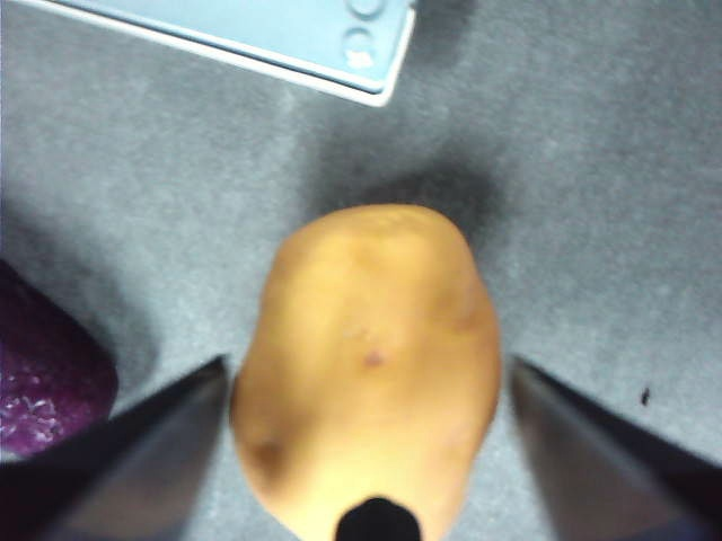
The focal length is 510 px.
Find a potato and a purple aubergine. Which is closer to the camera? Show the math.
Potato: at (364, 397), depth ≈ 10.7 cm
Purple aubergine: at (59, 378), depth ≈ 14.4 cm
Depths: 10.7 < 14.4
Answer: potato
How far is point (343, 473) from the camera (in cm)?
10.9
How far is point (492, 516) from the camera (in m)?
0.170
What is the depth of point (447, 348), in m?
0.109
